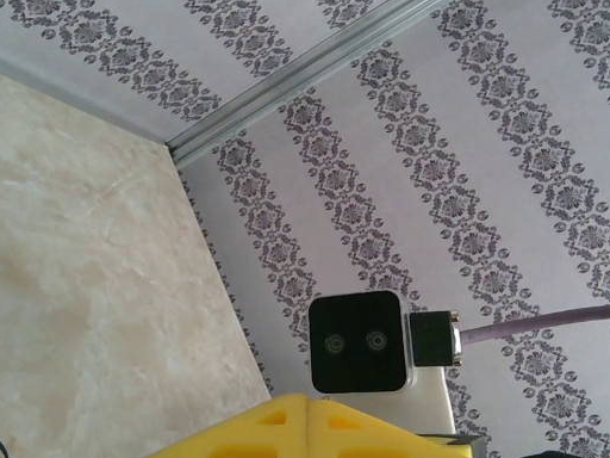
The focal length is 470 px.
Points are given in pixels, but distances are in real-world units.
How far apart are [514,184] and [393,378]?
54.6 cm

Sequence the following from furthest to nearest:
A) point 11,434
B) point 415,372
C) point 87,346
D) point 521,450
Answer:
point 521,450, point 87,346, point 11,434, point 415,372

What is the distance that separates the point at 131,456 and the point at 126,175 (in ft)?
1.12

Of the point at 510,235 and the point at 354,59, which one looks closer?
the point at 510,235

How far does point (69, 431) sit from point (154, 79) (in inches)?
18.46

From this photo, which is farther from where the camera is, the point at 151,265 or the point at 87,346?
the point at 151,265

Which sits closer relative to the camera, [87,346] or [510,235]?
[87,346]

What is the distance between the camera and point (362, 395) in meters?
0.18

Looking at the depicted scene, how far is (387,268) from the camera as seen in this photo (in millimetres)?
691

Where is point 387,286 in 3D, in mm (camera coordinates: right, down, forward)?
(122, 85, 688)

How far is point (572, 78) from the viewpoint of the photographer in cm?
63.8

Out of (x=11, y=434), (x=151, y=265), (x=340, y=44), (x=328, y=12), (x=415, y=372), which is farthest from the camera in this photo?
(x=340, y=44)

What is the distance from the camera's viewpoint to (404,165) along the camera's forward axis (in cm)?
69.9

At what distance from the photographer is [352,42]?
72.5 centimetres

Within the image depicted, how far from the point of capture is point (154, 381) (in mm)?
446

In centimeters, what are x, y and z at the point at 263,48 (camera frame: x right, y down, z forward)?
(-5.9, -26.0, 68.7)

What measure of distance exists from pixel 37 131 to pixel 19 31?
10.6 cm

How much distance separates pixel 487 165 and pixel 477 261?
0.448 ft

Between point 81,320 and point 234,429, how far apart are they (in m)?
0.38

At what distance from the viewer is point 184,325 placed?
0.54 metres

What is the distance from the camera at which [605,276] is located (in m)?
0.60

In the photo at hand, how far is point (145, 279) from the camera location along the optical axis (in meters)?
0.52

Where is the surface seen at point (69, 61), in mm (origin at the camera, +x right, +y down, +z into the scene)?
(-273, -194, 548)
